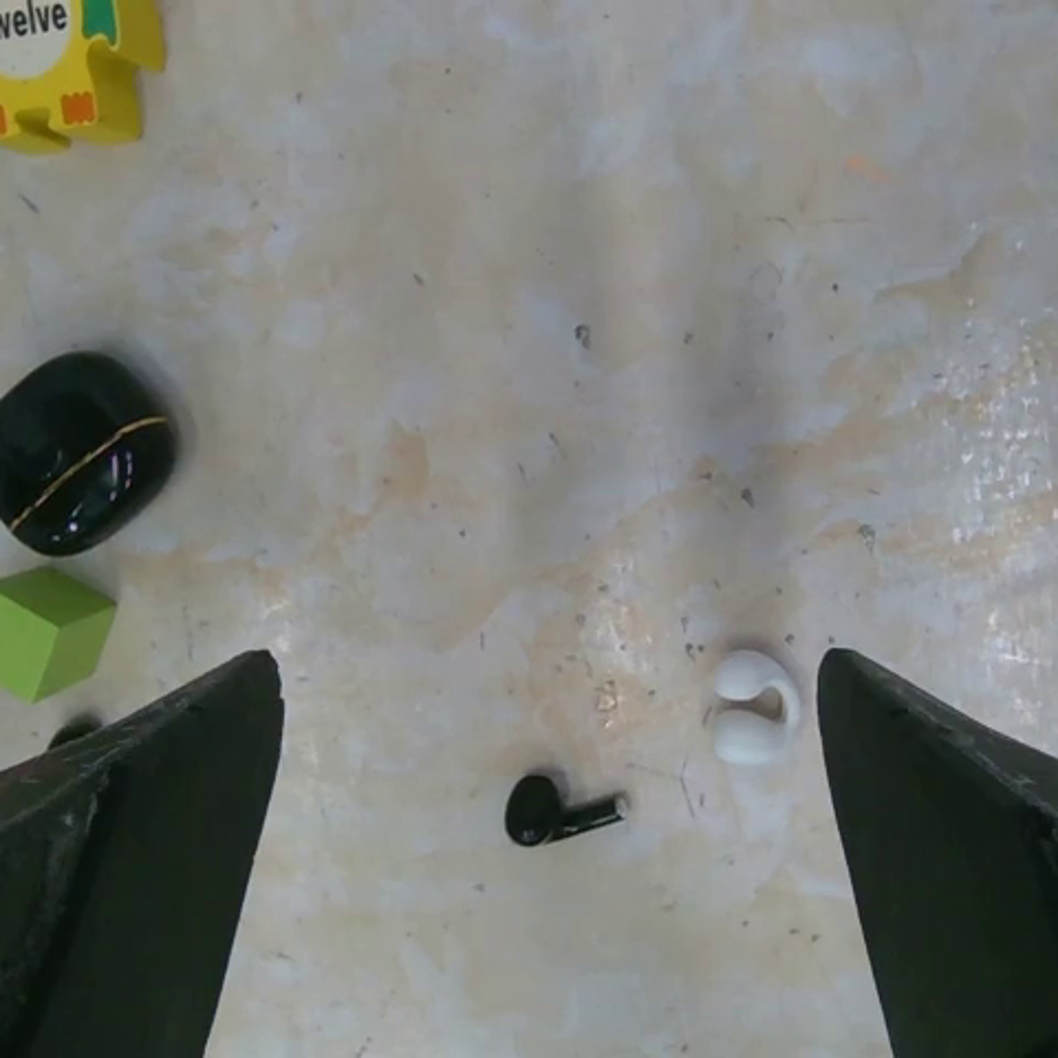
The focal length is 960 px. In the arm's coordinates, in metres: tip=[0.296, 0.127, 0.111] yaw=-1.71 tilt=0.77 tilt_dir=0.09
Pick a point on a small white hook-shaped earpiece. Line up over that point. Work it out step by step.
Small white hook-shaped earpiece: pixel (752, 706)
Spot straight below the gripper: (635, 570)
Offset right in the picture ≈ 0.031 m
Offset up in the picture ≈ -0.034 m
Picture right, in the arm's axes = (cos(yaw), sin(yaw)) = (cos(-1.71), sin(-1.71)) = (-0.139, -0.990)
Picture up, in the arm's axes = (-sin(yaw), cos(yaw)) = (0.990, -0.139)
Move = offset right × picture right + offset up × picture up = 0.031 × (-0.139, -0.990) + (-0.034) × (0.990, -0.139) = (-0.038, -0.026) m
New position = tip + move = (0.296, 0.127) + (-0.038, -0.026) = (0.258, 0.101) m
Length of the move = √((-0.038)² + (-0.026)²) = 0.046 m
Already lined up (within 0.02 m)? 0.046 ≥ 0.02, so no
